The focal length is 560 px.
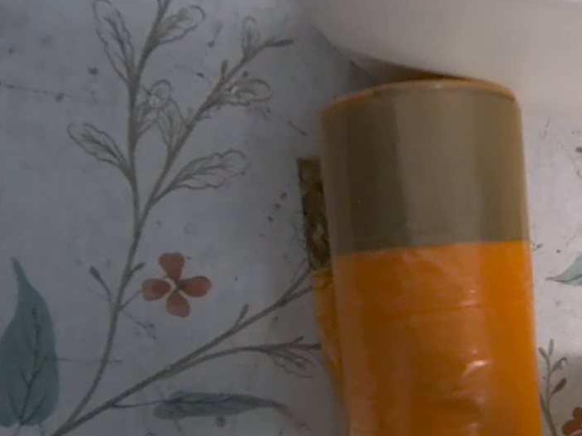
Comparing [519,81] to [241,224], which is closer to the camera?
[519,81]

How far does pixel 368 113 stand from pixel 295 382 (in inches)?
2.65

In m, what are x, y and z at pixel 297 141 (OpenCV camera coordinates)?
(0.003, -0.017, 0.149)

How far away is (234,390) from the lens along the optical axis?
5.67 inches

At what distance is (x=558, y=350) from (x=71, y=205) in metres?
0.125

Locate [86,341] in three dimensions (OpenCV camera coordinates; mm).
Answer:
(-46, 28, 147)

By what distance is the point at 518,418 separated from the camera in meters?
0.103

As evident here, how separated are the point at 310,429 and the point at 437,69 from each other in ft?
0.285

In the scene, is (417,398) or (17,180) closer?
(417,398)

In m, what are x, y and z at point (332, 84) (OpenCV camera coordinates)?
(0.012, -0.031, 0.149)

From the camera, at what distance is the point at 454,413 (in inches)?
4.01

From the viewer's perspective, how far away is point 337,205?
0.118 meters

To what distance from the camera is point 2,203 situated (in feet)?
0.496

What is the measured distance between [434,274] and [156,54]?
8.5cm

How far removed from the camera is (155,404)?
14.5cm

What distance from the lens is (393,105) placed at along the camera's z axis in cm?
10.8

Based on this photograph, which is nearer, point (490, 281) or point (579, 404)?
point (490, 281)

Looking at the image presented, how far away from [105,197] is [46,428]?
52 mm

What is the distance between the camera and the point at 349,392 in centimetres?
11.7

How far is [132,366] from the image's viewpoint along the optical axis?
146mm

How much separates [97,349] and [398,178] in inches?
3.29
